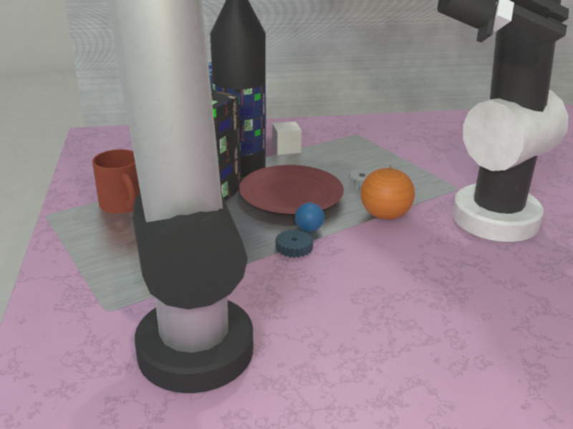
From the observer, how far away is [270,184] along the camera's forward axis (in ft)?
3.381

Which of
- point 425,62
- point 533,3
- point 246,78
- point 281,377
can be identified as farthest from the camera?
point 425,62

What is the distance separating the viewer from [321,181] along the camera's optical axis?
3.372 ft

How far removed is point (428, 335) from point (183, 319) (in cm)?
28.9

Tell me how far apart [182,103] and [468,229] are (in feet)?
1.794

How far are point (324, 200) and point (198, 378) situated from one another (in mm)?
423

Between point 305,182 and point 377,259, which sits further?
point 305,182

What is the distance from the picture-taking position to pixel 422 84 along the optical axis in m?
1.571

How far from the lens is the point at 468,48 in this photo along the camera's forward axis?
154.3 cm

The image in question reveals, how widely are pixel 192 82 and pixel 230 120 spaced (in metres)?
0.432

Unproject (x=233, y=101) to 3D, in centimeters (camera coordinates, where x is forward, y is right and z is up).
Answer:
(93.1, -7.9, 17.0)

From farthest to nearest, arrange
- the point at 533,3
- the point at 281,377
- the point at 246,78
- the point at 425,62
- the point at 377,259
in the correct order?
the point at 425,62, the point at 246,78, the point at 377,259, the point at 281,377, the point at 533,3

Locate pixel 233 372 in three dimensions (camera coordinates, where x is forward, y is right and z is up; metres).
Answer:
(0.644, -0.055, -0.164)

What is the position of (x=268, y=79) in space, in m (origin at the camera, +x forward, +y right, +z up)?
(1.500, -0.042, 0.326)

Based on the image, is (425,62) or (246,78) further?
(425,62)

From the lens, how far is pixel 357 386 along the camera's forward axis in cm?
65.0

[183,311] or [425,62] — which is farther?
[425,62]

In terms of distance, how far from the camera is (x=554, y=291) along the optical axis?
0.797m

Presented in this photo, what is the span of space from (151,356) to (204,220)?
0.578 feet

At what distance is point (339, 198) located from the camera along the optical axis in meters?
0.967

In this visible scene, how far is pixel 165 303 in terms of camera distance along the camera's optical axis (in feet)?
1.903

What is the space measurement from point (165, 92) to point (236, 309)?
0.956 ft

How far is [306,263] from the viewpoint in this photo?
0.843m
